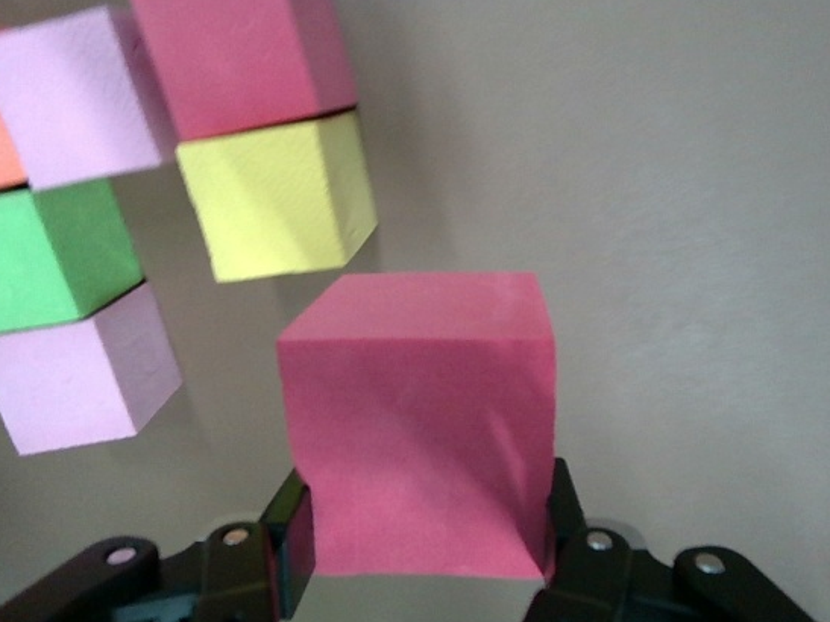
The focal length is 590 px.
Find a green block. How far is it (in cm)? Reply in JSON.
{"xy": [56, 248], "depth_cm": 26.0}
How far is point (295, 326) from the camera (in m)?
0.14
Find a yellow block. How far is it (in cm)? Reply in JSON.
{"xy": [281, 199], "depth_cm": 24.1}
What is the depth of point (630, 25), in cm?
26.4
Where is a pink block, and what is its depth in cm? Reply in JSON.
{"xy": [416, 373], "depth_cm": 12.6}
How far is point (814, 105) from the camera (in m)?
0.27
